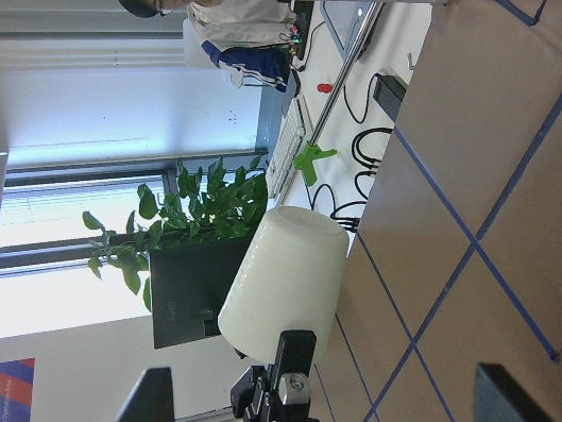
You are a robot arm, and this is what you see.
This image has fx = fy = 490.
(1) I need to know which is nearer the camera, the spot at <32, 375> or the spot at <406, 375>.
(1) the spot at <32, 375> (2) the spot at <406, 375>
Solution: (2)
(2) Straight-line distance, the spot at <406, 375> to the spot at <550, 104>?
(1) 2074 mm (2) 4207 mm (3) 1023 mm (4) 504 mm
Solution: (4)
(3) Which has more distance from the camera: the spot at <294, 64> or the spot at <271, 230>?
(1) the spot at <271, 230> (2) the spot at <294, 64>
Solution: (2)
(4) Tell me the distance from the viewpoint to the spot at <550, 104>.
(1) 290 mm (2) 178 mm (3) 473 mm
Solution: (3)
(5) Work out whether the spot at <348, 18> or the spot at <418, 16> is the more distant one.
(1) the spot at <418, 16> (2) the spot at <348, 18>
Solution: (2)
